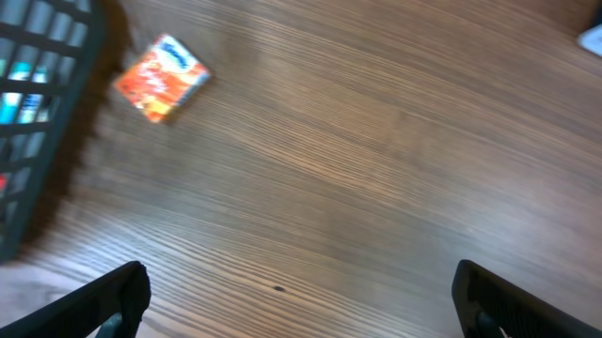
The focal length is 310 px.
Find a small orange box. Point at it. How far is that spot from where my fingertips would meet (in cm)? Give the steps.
Where the fingertips would meet: pixel (298, 277), depth ≈ 9.5 cm
Small orange box: pixel (157, 84), depth ≈ 29.0 cm
Ahead = object depth - fingertip depth = 29.0 - 9.5 = 19.5 cm
Right of the fingertips ≈ -13.7 cm
Down from the fingertips ≈ -11.6 cm
Total distance = sqrt(ahead^2 + right^2 + down^2) = sqrt(19.5^2 + (-13.7)^2 + (-11.6)^2) = 26.5 cm
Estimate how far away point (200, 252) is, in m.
0.345
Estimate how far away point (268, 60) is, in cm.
31.8
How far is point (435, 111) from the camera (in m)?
0.332
